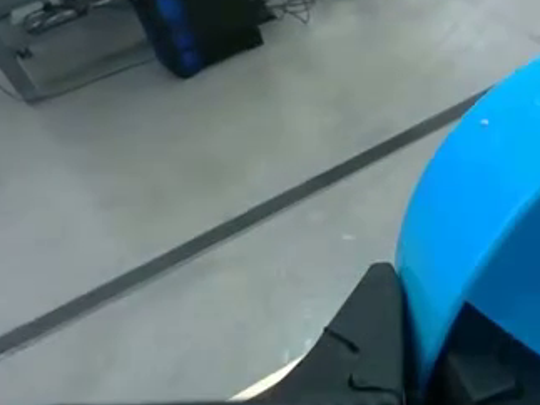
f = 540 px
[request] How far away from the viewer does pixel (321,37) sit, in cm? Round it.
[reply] around 269 centimeters
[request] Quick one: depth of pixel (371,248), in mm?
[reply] around 1698 millimeters
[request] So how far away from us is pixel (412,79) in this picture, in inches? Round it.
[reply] around 89 inches
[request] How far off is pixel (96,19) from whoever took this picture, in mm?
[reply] around 3148 millimeters
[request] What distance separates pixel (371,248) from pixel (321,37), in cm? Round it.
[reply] around 139 centimeters
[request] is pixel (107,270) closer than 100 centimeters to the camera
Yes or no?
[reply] no
